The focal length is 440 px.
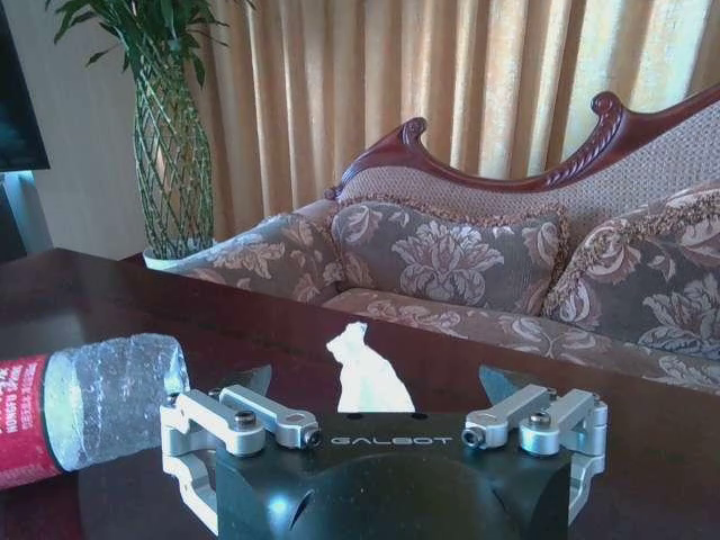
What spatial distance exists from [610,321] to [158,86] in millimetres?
1738

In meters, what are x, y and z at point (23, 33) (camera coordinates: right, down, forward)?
(-1.495, -1.082, 1.969)

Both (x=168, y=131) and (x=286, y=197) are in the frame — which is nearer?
(x=168, y=131)

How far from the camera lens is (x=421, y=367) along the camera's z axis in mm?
327

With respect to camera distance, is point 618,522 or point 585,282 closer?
point 618,522

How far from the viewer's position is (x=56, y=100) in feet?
7.017

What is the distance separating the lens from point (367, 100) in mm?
2083

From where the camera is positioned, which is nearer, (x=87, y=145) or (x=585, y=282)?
(x=585, y=282)

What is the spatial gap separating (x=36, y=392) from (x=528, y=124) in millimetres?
1940

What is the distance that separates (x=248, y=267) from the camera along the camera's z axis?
3.776ft

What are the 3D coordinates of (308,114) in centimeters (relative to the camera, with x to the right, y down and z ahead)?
(-23.6, -80.9, 223.3)

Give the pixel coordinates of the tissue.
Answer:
[366,372]

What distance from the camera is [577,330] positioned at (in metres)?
1.117

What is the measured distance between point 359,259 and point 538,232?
0.518m

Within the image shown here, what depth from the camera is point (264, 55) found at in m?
2.206

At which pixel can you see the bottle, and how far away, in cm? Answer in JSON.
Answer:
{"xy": [96, 403], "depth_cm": 21.6}

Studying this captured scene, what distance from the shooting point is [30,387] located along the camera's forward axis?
0.694 feet

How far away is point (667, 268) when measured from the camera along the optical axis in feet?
3.330

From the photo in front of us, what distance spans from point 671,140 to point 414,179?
0.722 meters
